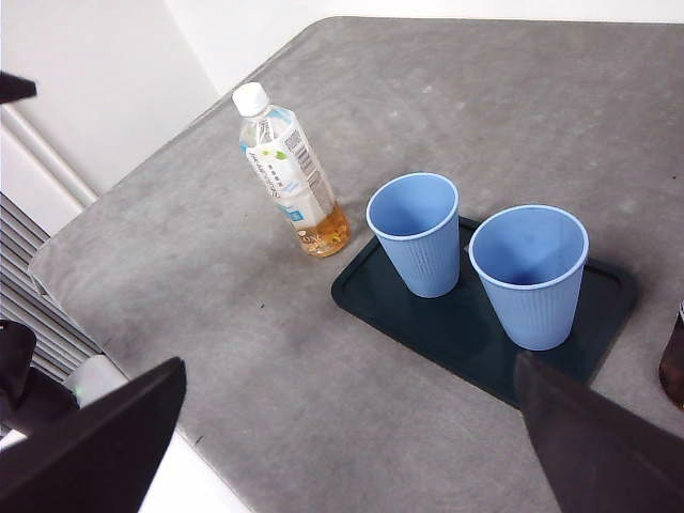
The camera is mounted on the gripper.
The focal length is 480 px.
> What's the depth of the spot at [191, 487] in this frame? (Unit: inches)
The spot at [191, 487] sits about 17.5in away.
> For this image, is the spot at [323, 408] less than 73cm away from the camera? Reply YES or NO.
YES
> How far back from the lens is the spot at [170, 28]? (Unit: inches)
It's about 51.6in away.
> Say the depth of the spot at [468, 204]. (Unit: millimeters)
Maybe 557mm.
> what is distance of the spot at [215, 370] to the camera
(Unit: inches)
Approximately 20.6in.
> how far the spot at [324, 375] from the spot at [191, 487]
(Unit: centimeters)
Roughly 15.6cm in a straight line.
